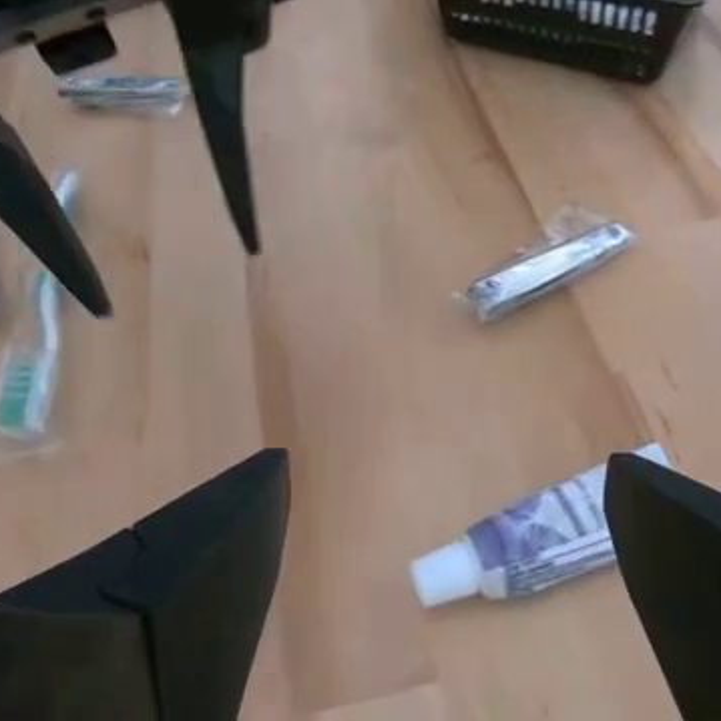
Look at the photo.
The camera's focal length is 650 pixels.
(1) What do the fingertips have to move, sideways, up/down and forward/back, to reach the tube near (543, 541)?
Solution: 3.5 centimeters to the right / 6.8 centimeters down / 7.5 centimeters forward
(2) Is the packet near (551, 270) to the gripper's left or to its right?
Solution: right
(3) Where does the wrapped green toothbrush near (25, 380) sit, left or right, with respect to the gripper?
Solution: left
(4) What is the forward (approach-axis) distance from the jaw tips to the wrapped green toothbrush near (25, 380)?
Solution: about 15.5 centimeters
(5) How far does the hand need to go straight ahead to be even with the packet near (551, 270)?
Solution: about 17.3 centimeters
